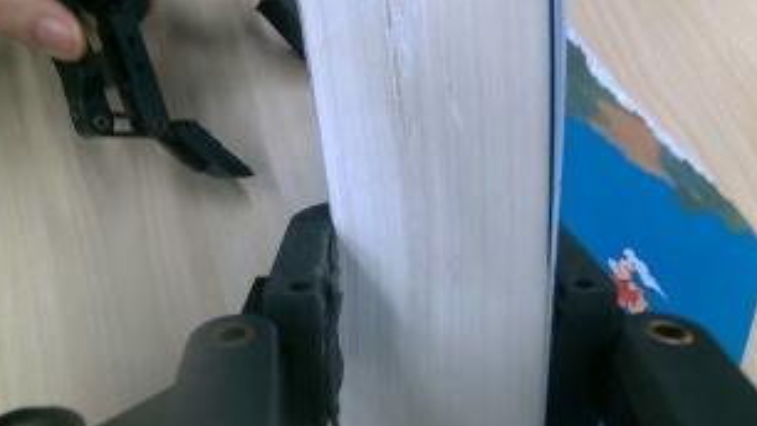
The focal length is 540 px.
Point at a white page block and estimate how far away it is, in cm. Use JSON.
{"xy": [431, 191], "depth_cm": 8.3}
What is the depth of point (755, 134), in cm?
29.6
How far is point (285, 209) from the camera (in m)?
0.262
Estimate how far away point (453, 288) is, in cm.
8.4
